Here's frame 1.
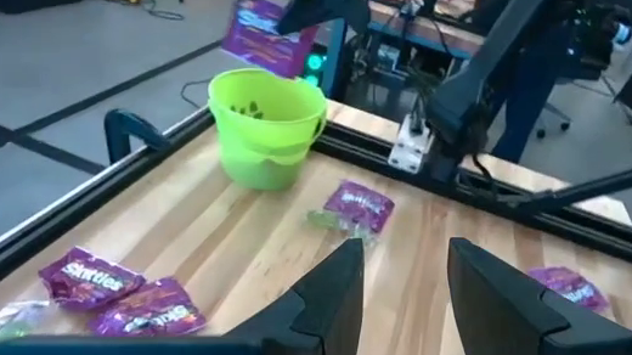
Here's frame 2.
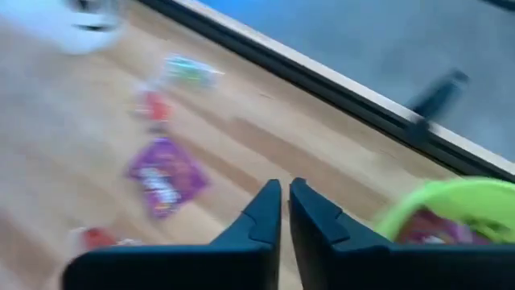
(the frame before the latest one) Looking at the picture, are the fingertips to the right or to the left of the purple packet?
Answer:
right
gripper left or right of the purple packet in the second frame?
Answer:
right
